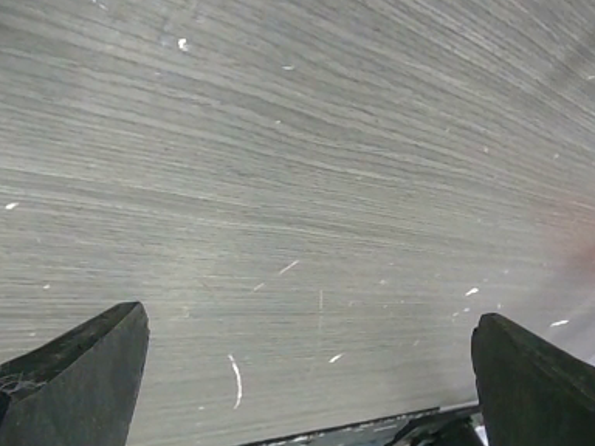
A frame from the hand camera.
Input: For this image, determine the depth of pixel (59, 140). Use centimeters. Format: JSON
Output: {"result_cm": 17.7}
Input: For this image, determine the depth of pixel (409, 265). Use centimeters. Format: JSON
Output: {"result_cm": 34.2}
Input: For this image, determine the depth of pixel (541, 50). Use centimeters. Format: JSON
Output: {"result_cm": 24.2}
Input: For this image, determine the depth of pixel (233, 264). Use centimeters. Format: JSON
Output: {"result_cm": 26.3}
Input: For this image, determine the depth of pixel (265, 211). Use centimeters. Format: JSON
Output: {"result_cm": 24.5}
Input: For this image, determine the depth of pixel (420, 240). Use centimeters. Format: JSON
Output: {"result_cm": 32.4}
